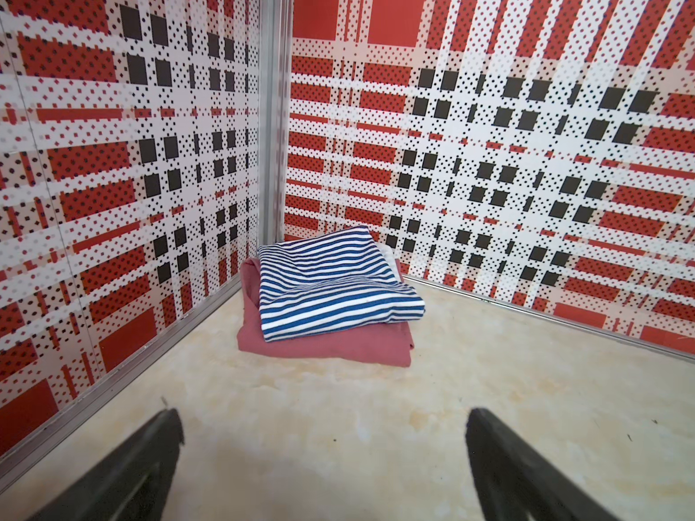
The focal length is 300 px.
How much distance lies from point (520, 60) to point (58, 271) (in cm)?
55.3

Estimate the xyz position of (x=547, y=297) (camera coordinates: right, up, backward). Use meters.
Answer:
(0.314, -0.054, -0.510)

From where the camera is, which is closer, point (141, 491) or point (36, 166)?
point (141, 491)

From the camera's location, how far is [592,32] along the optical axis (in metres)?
0.38

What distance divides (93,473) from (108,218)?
27.8 cm

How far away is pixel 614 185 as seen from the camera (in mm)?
432

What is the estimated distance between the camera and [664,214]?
0.43 meters

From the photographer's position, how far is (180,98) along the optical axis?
12.22 inches

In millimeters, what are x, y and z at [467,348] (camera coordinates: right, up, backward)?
(139, -96, -371)

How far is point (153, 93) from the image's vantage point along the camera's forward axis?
0.913 feet

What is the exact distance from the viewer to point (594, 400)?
33.1cm

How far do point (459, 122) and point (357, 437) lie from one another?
404mm

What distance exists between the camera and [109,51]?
231 mm

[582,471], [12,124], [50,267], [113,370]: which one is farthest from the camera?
[113,370]

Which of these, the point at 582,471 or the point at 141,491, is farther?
the point at 582,471

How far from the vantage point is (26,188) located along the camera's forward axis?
0.20 meters

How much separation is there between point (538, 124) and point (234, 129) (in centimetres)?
41.4

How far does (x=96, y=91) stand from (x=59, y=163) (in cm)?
6.5

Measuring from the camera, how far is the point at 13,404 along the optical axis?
225 mm

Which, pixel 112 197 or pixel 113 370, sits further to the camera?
pixel 113 370

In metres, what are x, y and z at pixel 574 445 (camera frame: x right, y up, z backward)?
(0.194, -0.150, -0.281)

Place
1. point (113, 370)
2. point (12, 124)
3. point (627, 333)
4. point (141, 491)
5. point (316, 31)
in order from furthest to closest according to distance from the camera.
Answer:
1. point (627, 333)
2. point (316, 31)
3. point (113, 370)
4. point (12, 124)
5. point (141, 491)

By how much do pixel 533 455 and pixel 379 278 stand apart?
0.29 metres
